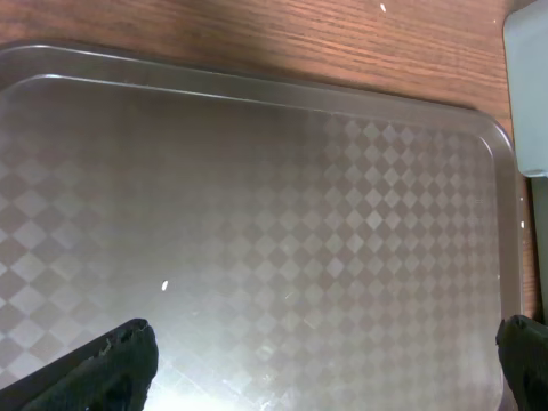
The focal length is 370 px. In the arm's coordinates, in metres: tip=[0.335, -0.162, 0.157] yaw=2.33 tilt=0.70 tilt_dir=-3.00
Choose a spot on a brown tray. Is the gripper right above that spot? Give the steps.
Brown tray: pixel (274, 215)
Where the gripper would land: (212, 278)
Gap right in the image ~ 0.041 m
Gap up in the image ~ 0.043 m
Image right, in the arm's axes = (cos(yaw), sin(yaw)) = (cos(2.33), sin(2.33)) = (-0.688, 0.725)
Image up, in the arm's axes = (-sin(yaw), cos(yaw)) = (-0.725, -0.688)
Move = gap right * image right + gap up * image up = 0.041 * (-0.688, 0.725) + 0.043 * (-0.725, -0.688) = (-0.059, 0.000) m
Target = tip + move = (0.335, -0.162) + (-0.059, 0.000) = (0.276, -0.162) m
Distance to move = sqrt((-0.059)**2 + 0.000**2) = 0.059 m
Lined up (within 0.02 m)? 0.059 >= 0.02, so no
